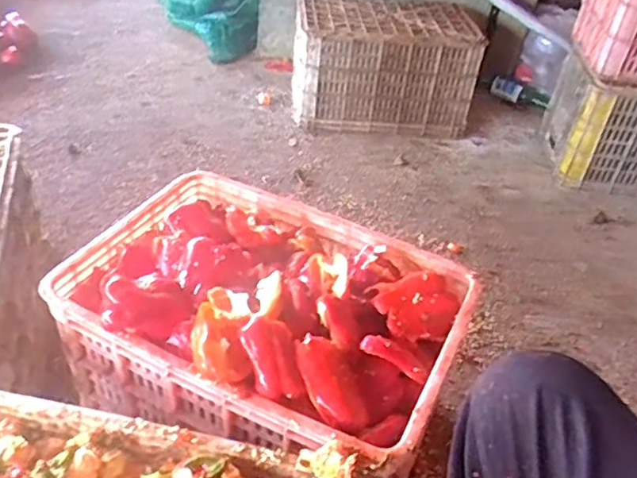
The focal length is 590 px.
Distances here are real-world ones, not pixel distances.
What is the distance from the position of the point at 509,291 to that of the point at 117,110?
3.878ft

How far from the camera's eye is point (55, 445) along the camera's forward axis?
64.9 centimetres

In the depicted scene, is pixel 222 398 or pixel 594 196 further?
pixel 594 196

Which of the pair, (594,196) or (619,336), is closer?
(619,336)

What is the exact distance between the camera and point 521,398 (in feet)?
1.55

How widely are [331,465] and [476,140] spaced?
1.40 meters

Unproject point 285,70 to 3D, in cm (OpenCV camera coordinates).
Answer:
(-10.7, -55.2, 193.5)

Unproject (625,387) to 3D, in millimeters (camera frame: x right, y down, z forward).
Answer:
(567, 275, 1094)

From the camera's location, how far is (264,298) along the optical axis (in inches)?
29.10

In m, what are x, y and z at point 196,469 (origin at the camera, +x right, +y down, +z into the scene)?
(-0.128, 0.241, 0.615)

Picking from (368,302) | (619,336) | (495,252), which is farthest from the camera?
(495,252)

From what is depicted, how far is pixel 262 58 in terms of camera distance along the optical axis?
2.02 meters

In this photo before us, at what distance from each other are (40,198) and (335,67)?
81.7cm

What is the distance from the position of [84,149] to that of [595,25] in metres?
1.29

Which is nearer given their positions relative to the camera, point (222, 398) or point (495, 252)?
point (222, 398)

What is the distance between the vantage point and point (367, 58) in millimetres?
1590

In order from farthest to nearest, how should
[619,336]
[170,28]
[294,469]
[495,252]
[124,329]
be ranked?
[170,28], [495,252], [619,336], [124,329], [294,469]

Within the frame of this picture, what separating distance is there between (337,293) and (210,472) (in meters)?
0.28

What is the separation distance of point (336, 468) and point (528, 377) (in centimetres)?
21.9

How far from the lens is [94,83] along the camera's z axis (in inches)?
72.04

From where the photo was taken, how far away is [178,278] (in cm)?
79.4

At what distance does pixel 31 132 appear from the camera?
1592 mm

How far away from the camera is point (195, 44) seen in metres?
2.09
